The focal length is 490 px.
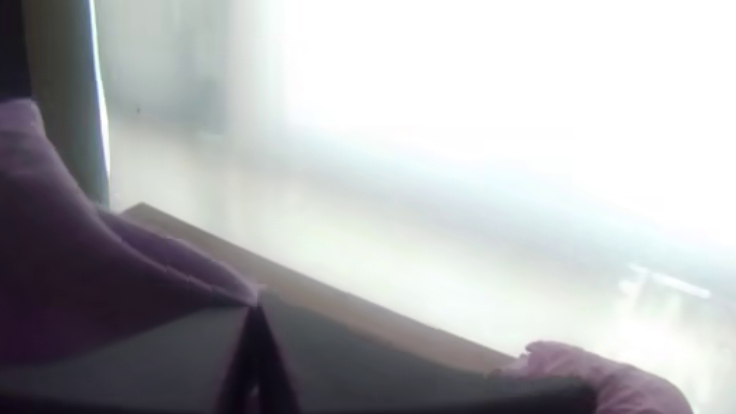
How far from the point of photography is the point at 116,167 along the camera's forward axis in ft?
4.555

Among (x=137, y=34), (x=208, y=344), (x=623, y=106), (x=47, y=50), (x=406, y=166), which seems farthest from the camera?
(x=47, y=50)

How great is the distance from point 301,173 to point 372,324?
386 mm

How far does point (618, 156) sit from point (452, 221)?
13.14 inches

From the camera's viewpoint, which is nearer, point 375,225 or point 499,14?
point 499,14

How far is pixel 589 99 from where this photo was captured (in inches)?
28.57

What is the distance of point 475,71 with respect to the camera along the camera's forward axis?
800 millimetres

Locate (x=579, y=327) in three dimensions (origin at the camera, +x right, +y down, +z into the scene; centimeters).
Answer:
(41.4, 22.7, 84.8)

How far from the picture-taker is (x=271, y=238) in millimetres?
1143

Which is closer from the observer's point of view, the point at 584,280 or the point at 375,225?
the point at 584,280

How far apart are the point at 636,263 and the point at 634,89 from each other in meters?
0.295

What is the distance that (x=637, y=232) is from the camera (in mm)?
753

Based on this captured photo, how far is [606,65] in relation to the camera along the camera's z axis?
693 mm

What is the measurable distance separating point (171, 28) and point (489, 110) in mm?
796

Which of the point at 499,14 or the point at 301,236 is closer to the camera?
the point at 499,14

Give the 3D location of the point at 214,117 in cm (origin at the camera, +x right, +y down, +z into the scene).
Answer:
(-36.8, -21.6, 111.6)

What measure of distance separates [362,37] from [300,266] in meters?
0.538

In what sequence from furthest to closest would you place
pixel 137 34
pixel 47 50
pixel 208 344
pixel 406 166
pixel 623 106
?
pixel 47 50
pixel 137 34
pixel 406 166
pixel 623 106
pixel 208 344

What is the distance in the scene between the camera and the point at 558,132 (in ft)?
2.521

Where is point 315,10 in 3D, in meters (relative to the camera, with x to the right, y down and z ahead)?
(-0.092, -0.384, 0.895)

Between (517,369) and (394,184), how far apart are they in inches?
18.16

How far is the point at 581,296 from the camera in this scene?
833 millimetres

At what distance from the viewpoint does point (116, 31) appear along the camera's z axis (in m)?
1.189
